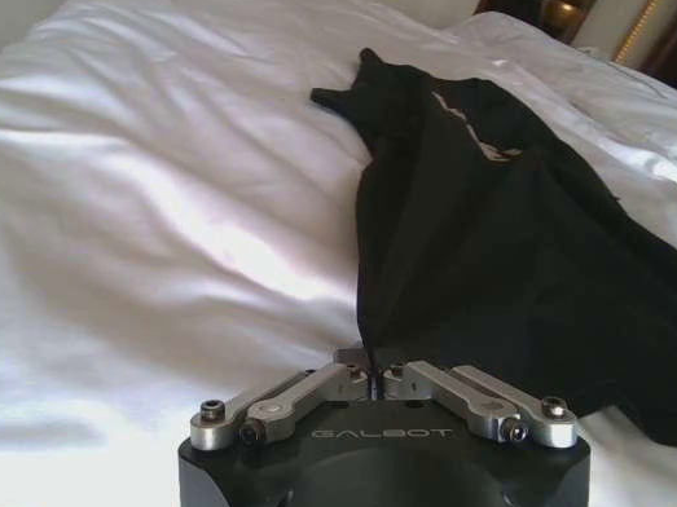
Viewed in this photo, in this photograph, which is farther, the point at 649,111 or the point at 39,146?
the point at 649,111

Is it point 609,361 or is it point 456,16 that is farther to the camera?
point 456,16

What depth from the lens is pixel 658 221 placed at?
2.113 ft

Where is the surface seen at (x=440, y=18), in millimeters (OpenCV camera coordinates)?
(753, -1731, 3695)

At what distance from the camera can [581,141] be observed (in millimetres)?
956

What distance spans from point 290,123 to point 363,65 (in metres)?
0.29

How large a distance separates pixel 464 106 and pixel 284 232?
414 mm

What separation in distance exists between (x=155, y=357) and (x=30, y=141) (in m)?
0.19

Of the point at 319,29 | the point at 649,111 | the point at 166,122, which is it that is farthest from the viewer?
the point at 649,111

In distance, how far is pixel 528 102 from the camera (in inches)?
41.00

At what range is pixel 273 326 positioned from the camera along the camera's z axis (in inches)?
10.78

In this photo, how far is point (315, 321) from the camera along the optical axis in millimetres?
291

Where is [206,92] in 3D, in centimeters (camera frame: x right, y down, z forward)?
(-12.4, -15.1, 47.4)

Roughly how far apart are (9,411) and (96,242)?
0.11 meters

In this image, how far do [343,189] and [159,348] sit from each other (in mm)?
220

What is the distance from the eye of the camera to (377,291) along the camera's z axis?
28.7cm

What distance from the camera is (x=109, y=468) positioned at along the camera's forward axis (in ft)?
0.61

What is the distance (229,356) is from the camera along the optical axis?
0.804ft

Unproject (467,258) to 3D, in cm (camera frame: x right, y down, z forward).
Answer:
(8.7, 0.3, 34.4)

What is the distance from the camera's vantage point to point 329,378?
0.16 metres

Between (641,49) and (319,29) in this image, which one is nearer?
(319,29)

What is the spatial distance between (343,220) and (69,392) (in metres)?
0.22

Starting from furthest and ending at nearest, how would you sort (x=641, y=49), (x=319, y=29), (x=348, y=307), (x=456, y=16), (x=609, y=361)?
(x=456, y=16) → (x=641, y=49) → (x=319, y=29) → (x=609, y=361) → (x=348, y=307)
